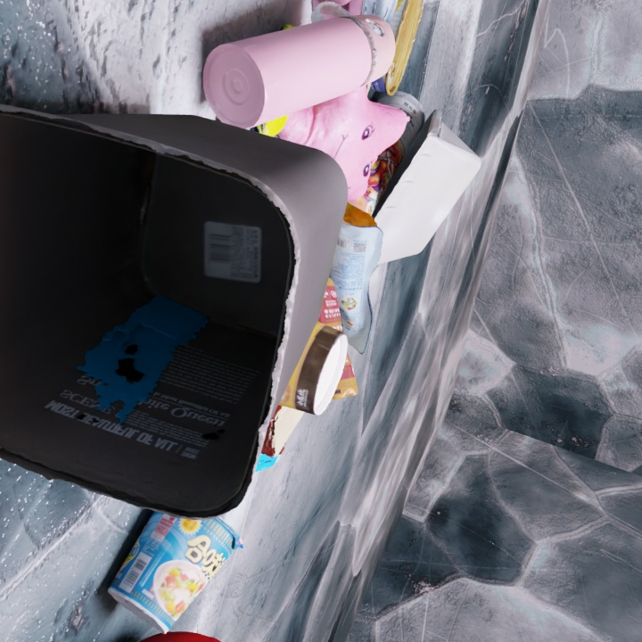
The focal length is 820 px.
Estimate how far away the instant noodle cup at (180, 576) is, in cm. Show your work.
Edge pixels: (219, 517), (136, 614)
Actual span ≈ 12.4 cm
Span in the image = √((219 - 136)² + (614 - 517)²) = 128 px
Distance = focal length × actual span / span in the image = 820 × 12.4 / 128 = 79.4 cm
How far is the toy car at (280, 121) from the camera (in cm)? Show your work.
Edge pixels: (293, 26), (261, 134)
Actual span ≈ 10.4 cm
Span in the image = √((293 - 261)² + (134 - 26)²) = 113 px
Distance = focal length × actual span / span in the image = 820 × 10.4 / 113 = 75.5 cm
